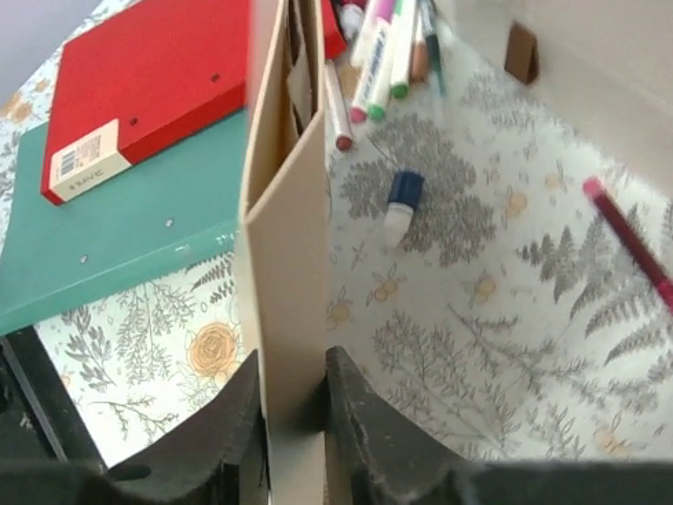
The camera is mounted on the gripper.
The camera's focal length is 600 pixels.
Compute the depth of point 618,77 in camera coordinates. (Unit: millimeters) Maybe 307 millimeters.
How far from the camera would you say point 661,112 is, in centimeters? It's roughly 29.5 centimeters from the lens.
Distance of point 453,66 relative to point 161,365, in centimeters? Looks like 30.7 centimeters.
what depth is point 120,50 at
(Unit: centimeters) Somewhere near 59.5 centimeters.
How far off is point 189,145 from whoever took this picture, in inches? Depth: 20.0 inches.
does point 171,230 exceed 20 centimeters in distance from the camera Yes
